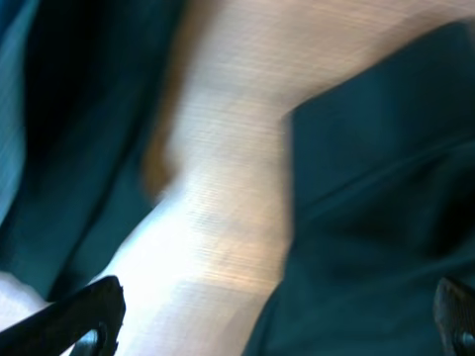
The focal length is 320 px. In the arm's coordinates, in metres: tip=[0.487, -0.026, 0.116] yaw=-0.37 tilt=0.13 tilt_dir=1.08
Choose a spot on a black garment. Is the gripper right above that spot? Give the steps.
Black garment: pixel (99, 41)
Spot straight below the gripper: (277, 168)
Error right in the image ≈ -0.083 m
Error up in the image ≈ 0.075 m
Image right, in the arm's axes = (cos(yaw), sin(yaw)) = (cos(-0.37), sin(-0.37)) = (0.932, -0.362)
Image up, in the arm's axes = (-sin(yaw), cos(yaw)) = (0.362, 0.932)
Move = error right × image right + error up × image up = -0.083 × (0.932, -0.362) + 0.075 × (0.362, 0.932) = (-0.050, 0.100) m
Target = tip + move = (0.487, -0.026) + (-0.050, 0.100) = (0.437, 0.074) m
Distance to move = √((-0.050)² + 0.100²) = 0.112 m
Lined up (within 0.02 m)? 0.112 ≥ 0.02, so no
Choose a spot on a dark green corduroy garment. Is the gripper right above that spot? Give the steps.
Dark green corduroy garment: pixel (444, 164)
Spot straight below the gripper: (277, 168)
Error right in the image ≈ 0.114 m
Error up in the image ≈ 0.003 m
Image right, in the arm's axes = (cos(yaw), sin(yaw)) = (cos(-0.37), sin(-0.37)) = (0.932, -0.362)
Image up, in the arm's axes = (-sin(yaw), cos(yaw)) = (0.362, 0.932)
Move = error right × image right + error up × image up = 0.114 × (0.932, -0.362) + 0.003 × (0.362, 0.932) = (0.107, -0.038) m
Target = tip + move = (0.487, -0.026) + (0.107, -0.038) = (0.594, -0.064) m
Distance to move = √(0.107² + (-0.038)²) = 0.114 m
Lined up (within 0.02 m)? 0.114 ≥ 0.02, so no
